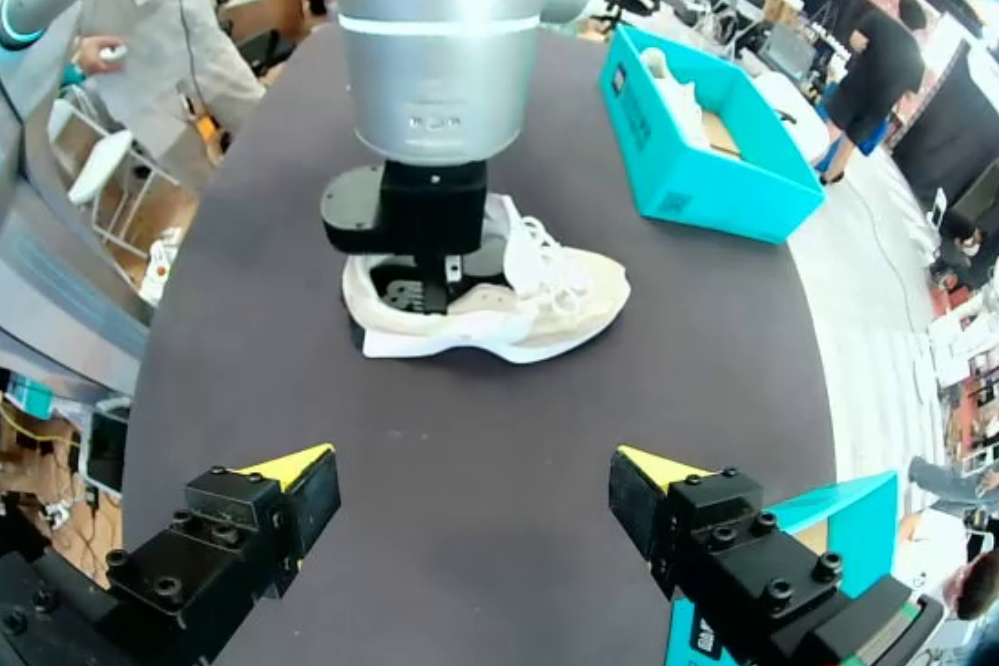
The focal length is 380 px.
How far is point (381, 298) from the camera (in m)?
0.367
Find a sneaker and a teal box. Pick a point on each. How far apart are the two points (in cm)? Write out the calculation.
Sneaker: at (542, 298), depth ≈ 32.8 cm
Teal box: at (761, 194), depth ≈ 41.0 cm
Gap across the image ≈ 37.5 cm
Depth gap = 41.0 - 32.8 = 8.2 cm
Total distance = sqrt(gap across the image^2 + depth gap^2) = sqrt(37.5^2 + 8.2^2) = 38.4 cm
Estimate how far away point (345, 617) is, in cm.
26.8
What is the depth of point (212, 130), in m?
1.527
